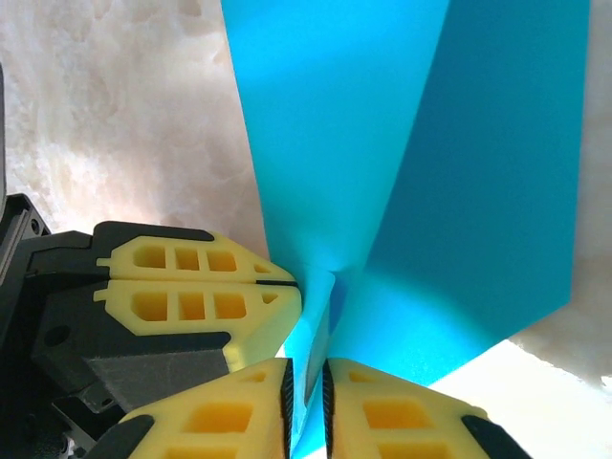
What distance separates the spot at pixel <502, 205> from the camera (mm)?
87 mm.
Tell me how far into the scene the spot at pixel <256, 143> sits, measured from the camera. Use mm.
137 mm.
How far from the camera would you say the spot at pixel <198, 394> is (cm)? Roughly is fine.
7 cm.
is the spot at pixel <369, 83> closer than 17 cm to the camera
Yes.
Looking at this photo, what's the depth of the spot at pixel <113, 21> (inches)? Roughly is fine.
7 in.
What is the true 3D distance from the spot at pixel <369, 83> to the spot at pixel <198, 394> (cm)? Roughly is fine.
9 cm.
